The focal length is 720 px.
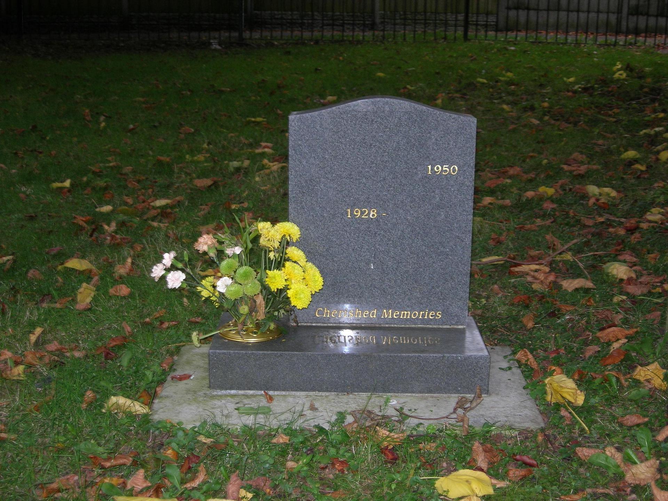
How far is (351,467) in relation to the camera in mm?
2844

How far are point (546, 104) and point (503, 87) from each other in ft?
3.34

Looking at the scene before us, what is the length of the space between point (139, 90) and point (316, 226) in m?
6.82

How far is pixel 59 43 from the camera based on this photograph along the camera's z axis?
40.9 ft

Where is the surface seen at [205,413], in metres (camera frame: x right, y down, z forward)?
(-0.57, 0.73, 3.24)

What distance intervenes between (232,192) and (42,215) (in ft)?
5.20

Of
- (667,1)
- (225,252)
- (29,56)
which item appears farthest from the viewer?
(667,1)

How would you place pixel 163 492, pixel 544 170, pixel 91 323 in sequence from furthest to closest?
pixel 544 170
pixel 91 323
pixel 163 492

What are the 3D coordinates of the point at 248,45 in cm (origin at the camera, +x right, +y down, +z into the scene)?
(-148, -355, 1250)

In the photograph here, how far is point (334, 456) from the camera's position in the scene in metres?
2.91

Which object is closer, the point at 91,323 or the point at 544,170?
the point at 91,323

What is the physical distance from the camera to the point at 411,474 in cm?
281

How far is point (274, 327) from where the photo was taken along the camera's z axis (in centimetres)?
357

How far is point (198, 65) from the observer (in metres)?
11.1

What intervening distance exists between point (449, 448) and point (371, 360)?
1.91 feet

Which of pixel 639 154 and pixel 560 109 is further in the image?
pixel 560 109

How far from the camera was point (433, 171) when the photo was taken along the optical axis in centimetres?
358

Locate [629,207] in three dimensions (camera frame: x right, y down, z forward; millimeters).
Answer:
(2351, -341, 5746)

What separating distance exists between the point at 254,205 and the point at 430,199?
2.74 metres

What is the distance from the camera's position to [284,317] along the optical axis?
12.6ft

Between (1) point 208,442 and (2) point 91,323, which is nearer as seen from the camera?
(1) point 208,442

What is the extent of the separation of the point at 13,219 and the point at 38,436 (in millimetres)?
3275

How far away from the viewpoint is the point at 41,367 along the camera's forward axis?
363 cm
